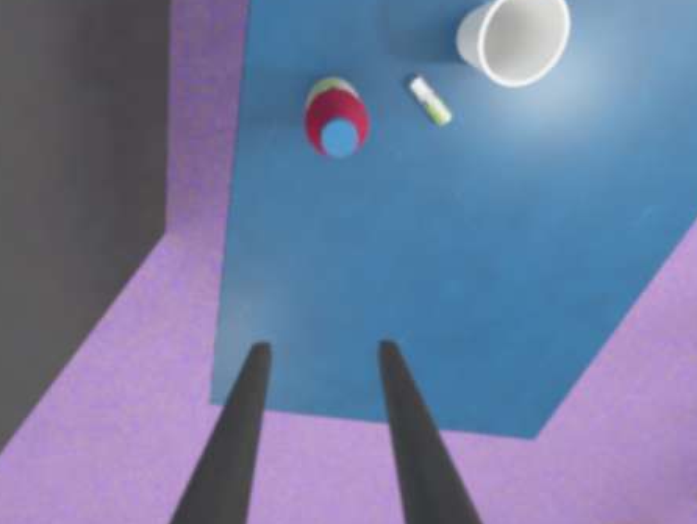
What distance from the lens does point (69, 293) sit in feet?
2.325

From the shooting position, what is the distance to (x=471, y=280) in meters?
0.637

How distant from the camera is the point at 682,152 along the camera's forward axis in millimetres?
551

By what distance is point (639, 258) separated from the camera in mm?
639

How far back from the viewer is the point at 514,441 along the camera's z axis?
1.939m

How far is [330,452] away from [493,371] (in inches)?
54.59

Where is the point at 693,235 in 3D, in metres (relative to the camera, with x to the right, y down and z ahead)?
(1.203, -0.094, 1.396)

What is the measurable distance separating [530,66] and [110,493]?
2.461m

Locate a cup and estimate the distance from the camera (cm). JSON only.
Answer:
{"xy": [516, 35], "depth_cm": 43.6}

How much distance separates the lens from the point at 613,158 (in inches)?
21.58

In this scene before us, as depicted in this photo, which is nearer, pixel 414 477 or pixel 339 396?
pixel 414 477

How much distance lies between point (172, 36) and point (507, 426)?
3.972 feet

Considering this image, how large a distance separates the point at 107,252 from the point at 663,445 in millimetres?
2608

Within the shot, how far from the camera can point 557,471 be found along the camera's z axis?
6.873 ft

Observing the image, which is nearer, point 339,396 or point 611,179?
point 611,179

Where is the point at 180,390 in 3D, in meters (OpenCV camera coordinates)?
(-0.695, 0.528, 1.607)

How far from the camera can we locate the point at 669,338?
64.93 inches

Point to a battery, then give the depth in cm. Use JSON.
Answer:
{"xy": [428, 100], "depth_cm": 47.3}

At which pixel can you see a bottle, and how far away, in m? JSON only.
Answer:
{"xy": [333, 108], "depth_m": 0.340}

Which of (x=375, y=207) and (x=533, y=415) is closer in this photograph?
(x=375, y=207)
